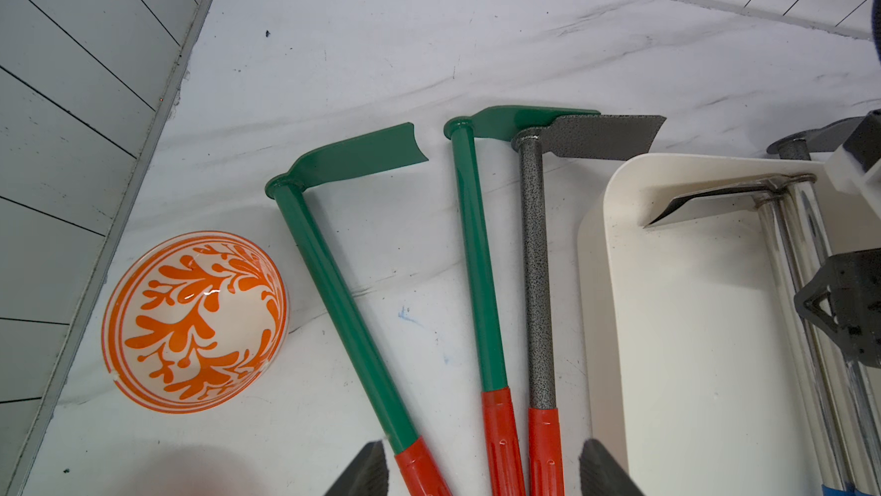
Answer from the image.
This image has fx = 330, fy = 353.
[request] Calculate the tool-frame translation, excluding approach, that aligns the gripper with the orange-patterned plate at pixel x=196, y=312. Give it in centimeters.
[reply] It's 21.0 cm left and 5.8 cm down.
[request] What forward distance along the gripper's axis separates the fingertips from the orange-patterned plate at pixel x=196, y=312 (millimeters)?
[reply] 153 mm more.
